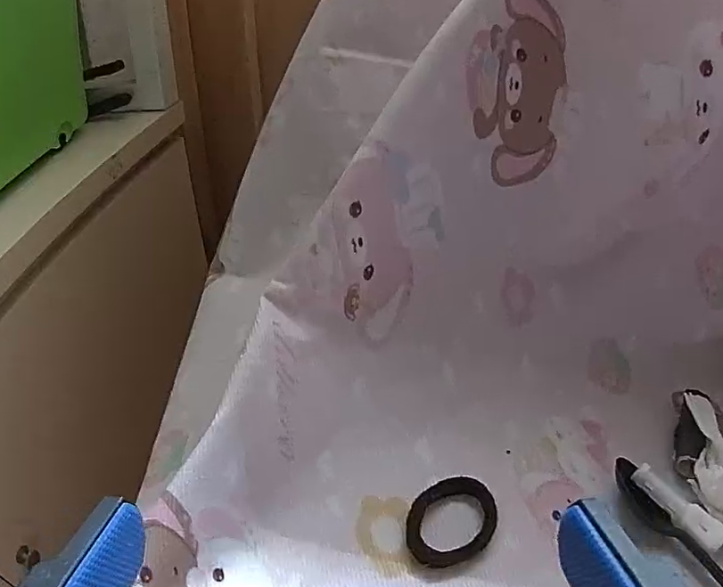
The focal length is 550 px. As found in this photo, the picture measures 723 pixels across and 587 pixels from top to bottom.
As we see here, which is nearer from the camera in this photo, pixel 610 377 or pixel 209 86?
pixel 610 377

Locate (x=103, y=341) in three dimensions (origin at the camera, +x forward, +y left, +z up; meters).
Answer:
(0.451, 0.230, -0.039)

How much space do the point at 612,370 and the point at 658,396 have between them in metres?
0.029

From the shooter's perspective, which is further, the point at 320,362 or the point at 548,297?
the point at 548,297

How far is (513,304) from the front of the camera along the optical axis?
0.881 feet

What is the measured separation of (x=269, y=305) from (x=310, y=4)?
503 millimetres

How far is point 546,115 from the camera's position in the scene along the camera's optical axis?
0.806 ft

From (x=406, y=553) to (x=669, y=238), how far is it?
7.90 inches

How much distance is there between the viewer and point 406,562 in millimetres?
189

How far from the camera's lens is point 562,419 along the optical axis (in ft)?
0.794

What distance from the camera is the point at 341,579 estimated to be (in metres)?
0.183

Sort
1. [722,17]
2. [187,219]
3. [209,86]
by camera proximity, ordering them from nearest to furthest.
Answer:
[722,17] < [187,219] < [209,86]

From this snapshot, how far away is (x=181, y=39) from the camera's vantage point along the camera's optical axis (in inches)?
23.90

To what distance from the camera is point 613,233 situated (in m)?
0.253

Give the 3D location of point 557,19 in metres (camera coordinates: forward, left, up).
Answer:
(0.228, -0.093, 0.134)

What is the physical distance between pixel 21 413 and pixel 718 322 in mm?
468

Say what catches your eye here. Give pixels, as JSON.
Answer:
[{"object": "black ring", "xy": [450, 521]}]

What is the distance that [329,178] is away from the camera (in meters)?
0.303
